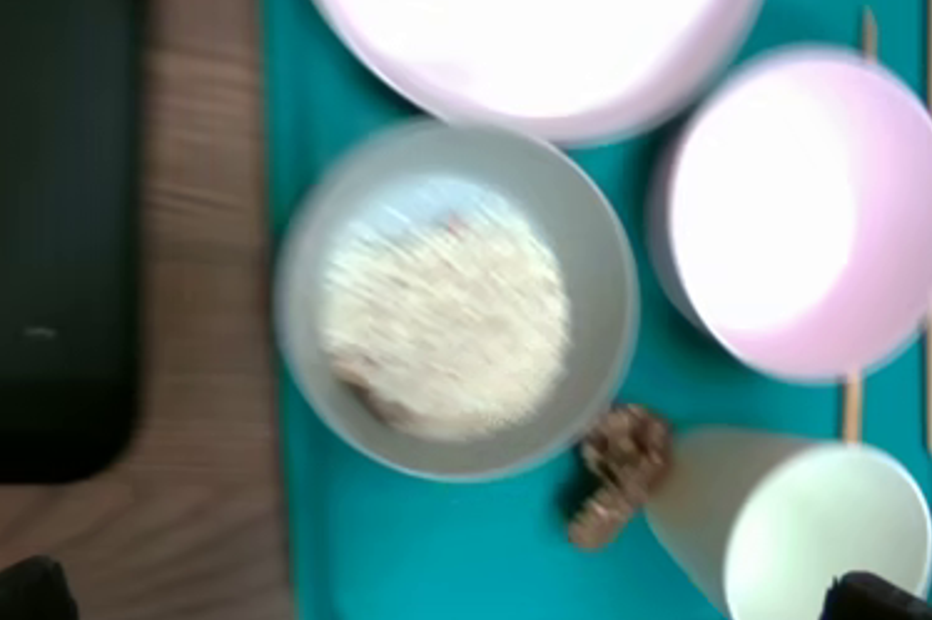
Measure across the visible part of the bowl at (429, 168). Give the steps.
Actual size ≈ 11.9 cm
Edge pixels: (456, 128), (456, 479)
Apparent size = 479 - 128 = 351 px
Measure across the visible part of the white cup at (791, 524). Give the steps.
Actual size ≈ 7.3 cm
Edge pixels: (709, 595), (877, 451)
Apparent size = √((877 - 709)² + (595 - 451)²) = 221 px
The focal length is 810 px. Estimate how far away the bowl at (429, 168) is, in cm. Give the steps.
Depth = focal length × actual size / apparent size = 810 × 11.9 / 351 = 27.5 cm
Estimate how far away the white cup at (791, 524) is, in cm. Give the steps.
Depth = focal length × actual size / apparent size = 810 × 7.3 / 221 = 26.8 cm
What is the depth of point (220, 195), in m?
0.300
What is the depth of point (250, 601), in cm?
31.2
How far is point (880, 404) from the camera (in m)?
0.361
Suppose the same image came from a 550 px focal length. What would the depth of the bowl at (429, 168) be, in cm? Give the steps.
Depth = focal length × actual size / apparent size = 550 × 11.9 / 351 = 18.6 cm
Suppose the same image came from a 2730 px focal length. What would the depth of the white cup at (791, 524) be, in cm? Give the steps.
Depth = focal length × actual size / apparent size = 2730 × 7.3 / 221 = 90.2 cm
